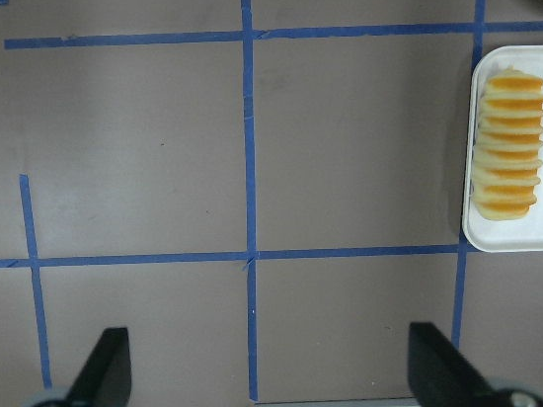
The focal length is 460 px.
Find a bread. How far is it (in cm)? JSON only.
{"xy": [504, 165], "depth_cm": 45.4}
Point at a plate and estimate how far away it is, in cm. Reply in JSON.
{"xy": [518, 234], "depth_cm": 51.2}
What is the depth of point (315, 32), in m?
0.47
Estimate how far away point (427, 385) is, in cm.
13.0
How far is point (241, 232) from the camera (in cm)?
51.4
